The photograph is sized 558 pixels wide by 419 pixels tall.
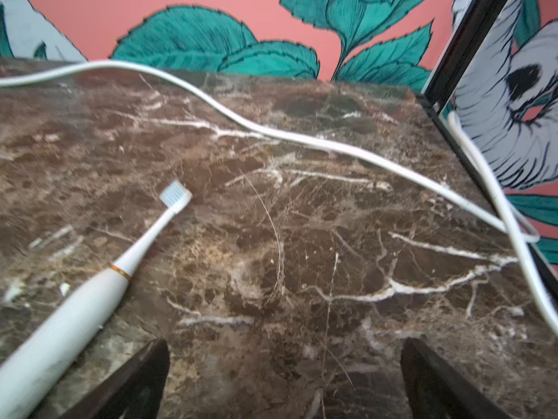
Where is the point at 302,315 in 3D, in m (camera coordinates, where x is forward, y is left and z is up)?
(0.158, -0.016, -0.067)

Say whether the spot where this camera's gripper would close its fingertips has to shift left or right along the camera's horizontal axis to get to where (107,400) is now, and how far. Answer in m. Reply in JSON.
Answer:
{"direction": "left", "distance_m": 0.049}

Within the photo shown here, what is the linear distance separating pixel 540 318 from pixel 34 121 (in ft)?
1.63

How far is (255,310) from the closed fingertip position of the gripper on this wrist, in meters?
0.07

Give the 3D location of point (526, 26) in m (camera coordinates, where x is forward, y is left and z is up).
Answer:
(0.292, -0.309, 0.213)

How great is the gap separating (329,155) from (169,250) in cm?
18.1

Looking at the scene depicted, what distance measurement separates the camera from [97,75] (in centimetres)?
33.1

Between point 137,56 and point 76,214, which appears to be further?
point 137,56

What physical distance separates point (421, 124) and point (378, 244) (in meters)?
0.21

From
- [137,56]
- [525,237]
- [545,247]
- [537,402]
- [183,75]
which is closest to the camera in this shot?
[537,402]

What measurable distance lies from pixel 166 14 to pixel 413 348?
44.4 cm

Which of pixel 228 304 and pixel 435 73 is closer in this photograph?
pixel 228 304

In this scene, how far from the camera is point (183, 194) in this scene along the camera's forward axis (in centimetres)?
19.1

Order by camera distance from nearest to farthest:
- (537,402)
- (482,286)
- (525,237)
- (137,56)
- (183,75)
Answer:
(537,402) → (482,286) → (525,237) → (183,75) → (137,56)

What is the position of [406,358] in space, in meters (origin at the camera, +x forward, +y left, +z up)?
(0.090, -0.050, -0.055)

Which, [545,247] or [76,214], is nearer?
[76,214]

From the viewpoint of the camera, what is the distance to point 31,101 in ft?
0.94

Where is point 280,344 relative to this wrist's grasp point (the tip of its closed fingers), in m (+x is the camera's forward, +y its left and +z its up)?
(0.052, 0.001, -0.027)

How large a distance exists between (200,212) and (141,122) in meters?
0.15

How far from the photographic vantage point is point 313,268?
0.585ft

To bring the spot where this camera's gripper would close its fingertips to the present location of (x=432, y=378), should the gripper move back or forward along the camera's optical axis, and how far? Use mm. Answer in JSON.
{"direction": "back", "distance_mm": 21}

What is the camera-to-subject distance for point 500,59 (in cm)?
32.5

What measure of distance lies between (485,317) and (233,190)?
8.58 inches

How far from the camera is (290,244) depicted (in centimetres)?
19.0

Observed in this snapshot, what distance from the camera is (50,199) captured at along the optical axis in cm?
20.3

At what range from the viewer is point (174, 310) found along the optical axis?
155mm

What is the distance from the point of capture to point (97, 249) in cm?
17.8
